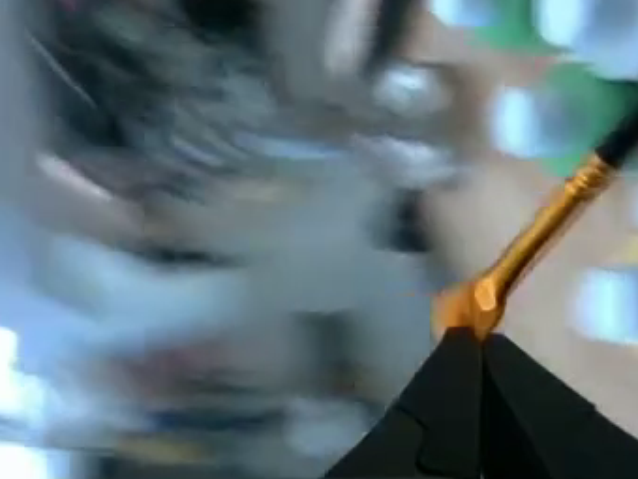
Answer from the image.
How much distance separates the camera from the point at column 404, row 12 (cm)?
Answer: 65.3
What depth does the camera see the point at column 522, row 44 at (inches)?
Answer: 11.2
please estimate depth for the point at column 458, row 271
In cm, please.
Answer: 60.0
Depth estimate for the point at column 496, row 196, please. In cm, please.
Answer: 52.7
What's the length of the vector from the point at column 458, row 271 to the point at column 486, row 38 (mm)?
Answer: 340
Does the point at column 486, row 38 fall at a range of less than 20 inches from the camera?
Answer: yes
